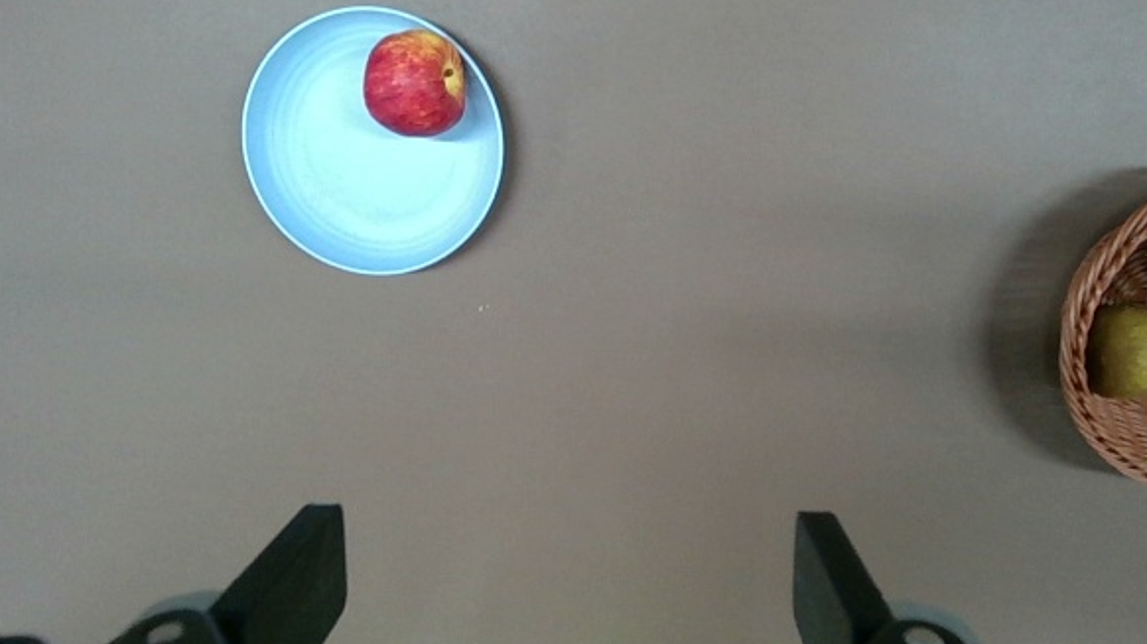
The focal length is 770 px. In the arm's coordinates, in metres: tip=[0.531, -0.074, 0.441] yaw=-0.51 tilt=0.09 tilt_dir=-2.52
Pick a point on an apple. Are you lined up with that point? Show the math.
Apple: pixel (412, 75)
Where the gripper would land: (627, 251)
Offset right in the picture ~ -0.139 m
Offset up in the picture ~ 0.131 m
Picture right, in the arm's axes = (cos(yaw), sin(yaw)) = (cos(-0.51), sin(-0.51)) = (0.873, -0.488)
Picture up, in the arm's axes = (-sin(yaw), cos(yaw)) = (0.488, 0.873)
Move = offset right * picture right + offset up * picture up = -0.139 * (0.873, -0.488) + 0.131 * (0.488, 0.873) = (-0.057, 0.182) m
Goal = tip + move = (0.531, -0.074) + (-0.057, 0.182) = (0.474, 0.108) m
Length of the move = sqrt((-0.057)**2 + 0.182**2) = 0.191 m
Lined up (within 0.02 m)? 0.191 >= 0.02, so no
